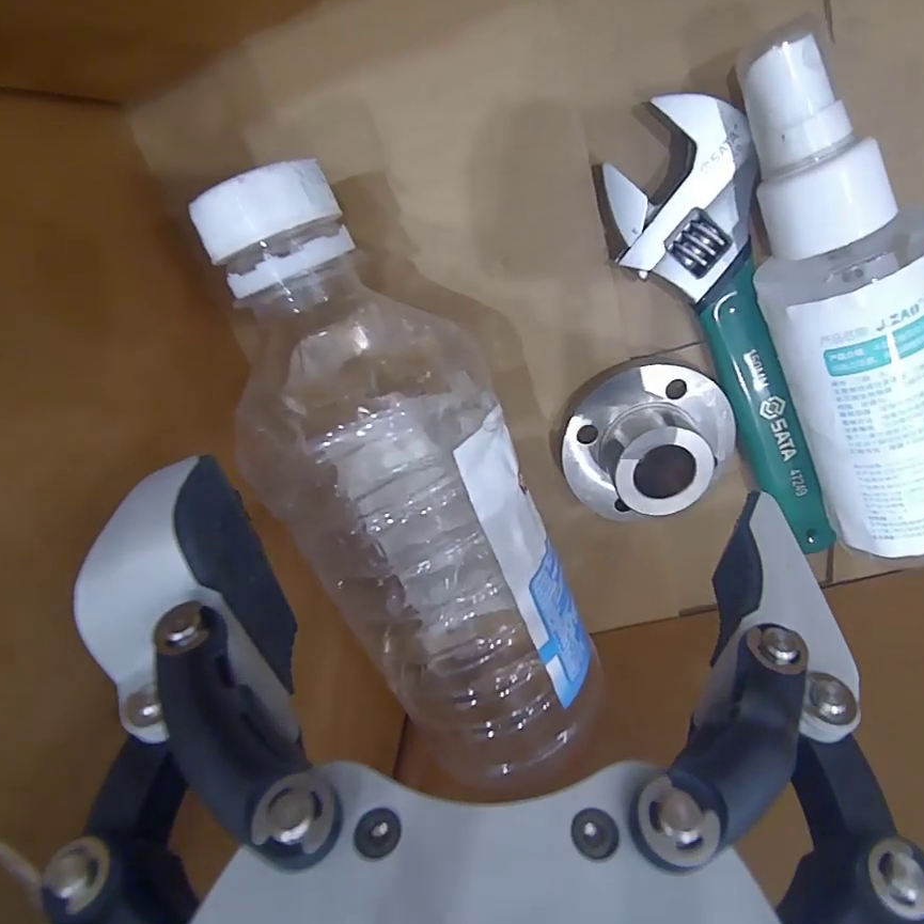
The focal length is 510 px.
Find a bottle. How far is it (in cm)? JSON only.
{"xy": [371, 431], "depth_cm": 10.8}
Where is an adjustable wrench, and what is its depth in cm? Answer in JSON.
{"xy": [689, 238], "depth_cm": 13.2}
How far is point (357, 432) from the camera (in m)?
0.108
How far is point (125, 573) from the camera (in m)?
0.078
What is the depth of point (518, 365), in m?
0.155
